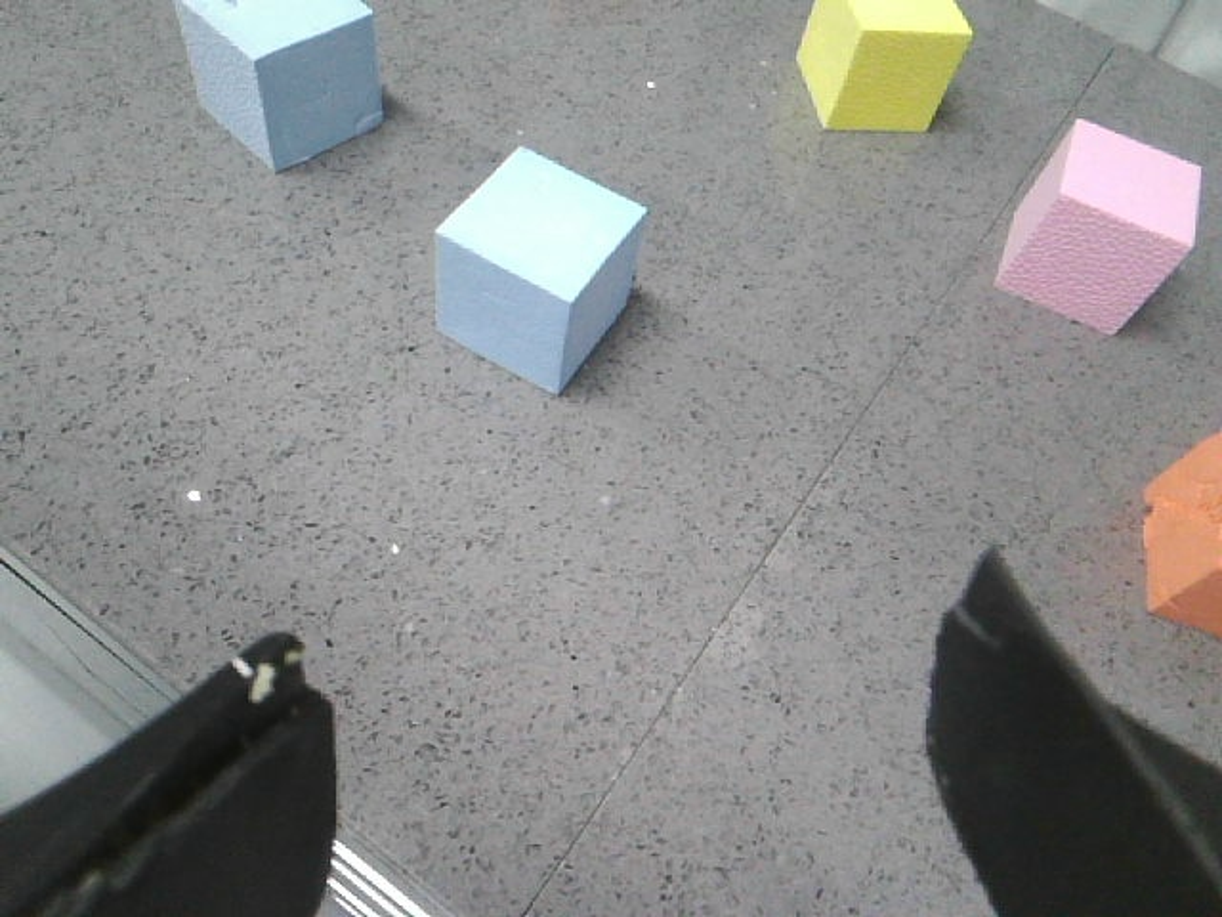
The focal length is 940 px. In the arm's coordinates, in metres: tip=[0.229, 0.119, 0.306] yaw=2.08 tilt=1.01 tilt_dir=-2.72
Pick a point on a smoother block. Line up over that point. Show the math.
Smoother block: pixel (539, 268)
Where the gripper would land: below the picture
Error right in the picture ≈ -0.010 m
Error up in the picture ≈ 0.212 m
Picture right, in the arm's axes = (cos(yaw), sin(yaw)) = (cos(2.08), sin(2.08)) = (-0.487, 0.873)
Picture up, in the arm's axes = (-sin(yaw), cos(yaw)) = (-0.873, -0.487)
Move = error right × picture right + error up × picture up = -0.010 × (-0.487, 0.873) + 0.212 × (-0.873, -0.487) = (-0.180, -0.112) m
New position = tip + move = (0.229, 0.119) + (-0.180, -0.112) = (0.049, 0.007) m
Length of the move = √((-0.180)² + (-0.112)²) = 0.212 m
Lined up before the move (within 0.02 m)? 0.212 ≥ 0.02, so no
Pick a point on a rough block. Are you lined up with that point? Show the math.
Rough block: pixel (279, 75)
Where the gripper would land: below the picture
Error right in the picture ≈ -0.123 m
Error up in the picture ≈ 0.319 m
Picture right, in the arm's axes = (cos(yaw), sin(yaw)) = (cos(2.08), sin(2.08)) = (-0.487, 0.873)
Picture up, in the arm's axes = (-sin(yaw), cos(yaw)) = (-0.873, -0.487)
Move = error right × picture right + error up × picture up = -0.123 × (-0.487, 0.873) + 0.319 × (-0.873, -0.487) = (-0.219, -0.263) m
New position = tip + move = (0.229, 0.119) + (-0.219, -0.263) = (0.010, -0.144) m
Length of the move = √((-0.219)² + (-0.263)²) = 0.342 m
Lined up (within 0.02 m)? 0.342 ≥ 0.02, so no
